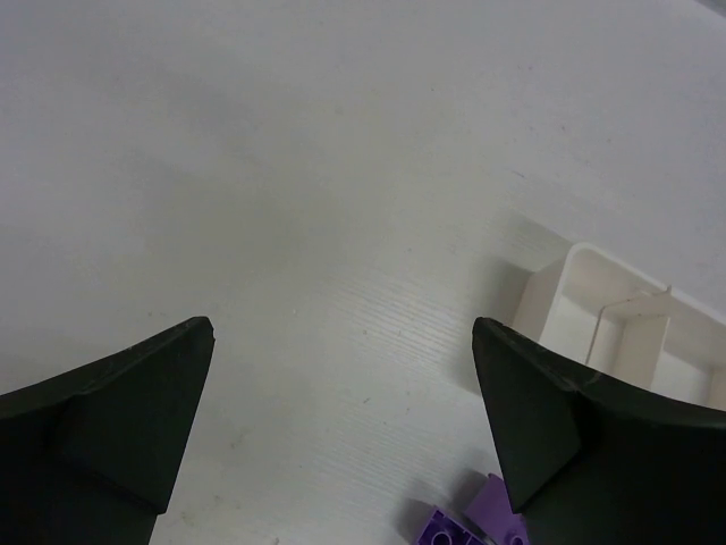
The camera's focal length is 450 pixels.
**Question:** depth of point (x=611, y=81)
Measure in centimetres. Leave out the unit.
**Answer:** 39.4

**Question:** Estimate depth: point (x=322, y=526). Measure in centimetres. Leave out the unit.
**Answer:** 27.3

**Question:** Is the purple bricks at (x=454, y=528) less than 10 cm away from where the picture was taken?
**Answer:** nope

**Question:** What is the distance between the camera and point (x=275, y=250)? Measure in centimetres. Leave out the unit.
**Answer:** 30.0

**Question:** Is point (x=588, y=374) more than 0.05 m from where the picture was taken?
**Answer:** yep

